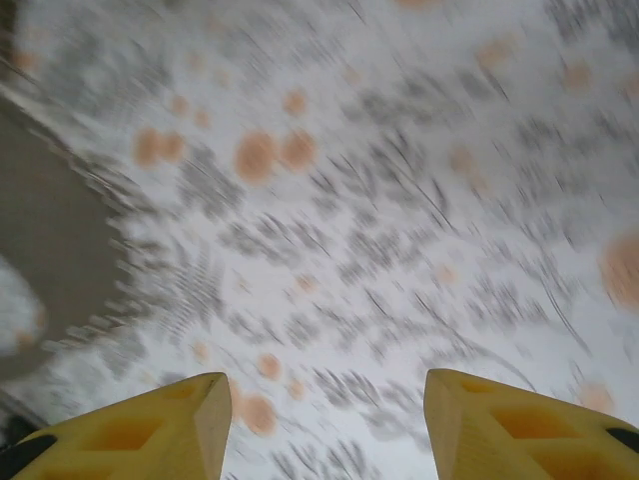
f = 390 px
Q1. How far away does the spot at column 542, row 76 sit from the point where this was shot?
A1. around 8.3 inches

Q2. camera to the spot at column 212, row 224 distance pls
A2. around 13.1 inches

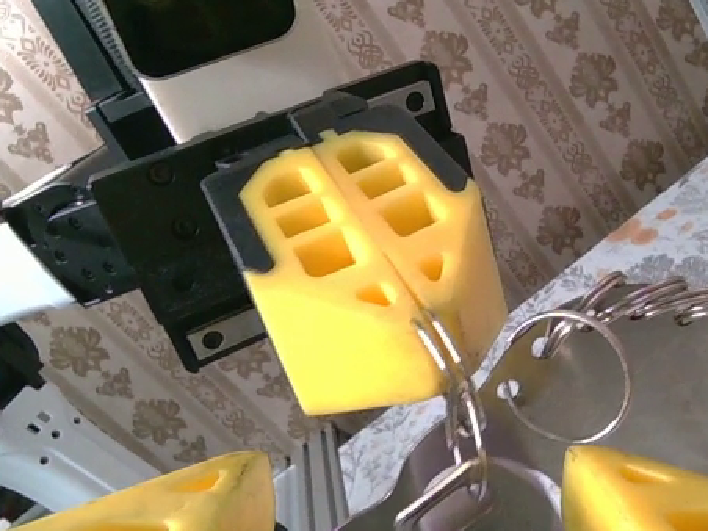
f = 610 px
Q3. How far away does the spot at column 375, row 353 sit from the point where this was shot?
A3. around 4.3 inches

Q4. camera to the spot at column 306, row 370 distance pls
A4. around 4.7 inches

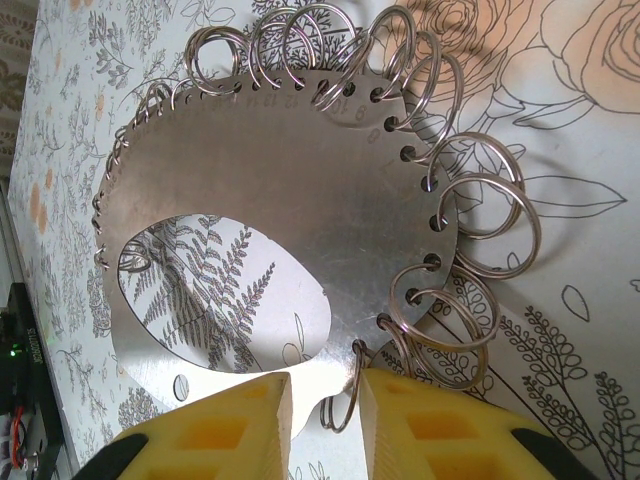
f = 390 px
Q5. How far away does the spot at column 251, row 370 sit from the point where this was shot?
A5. around 5.5 inches

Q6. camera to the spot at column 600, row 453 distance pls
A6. around 2.7 inches

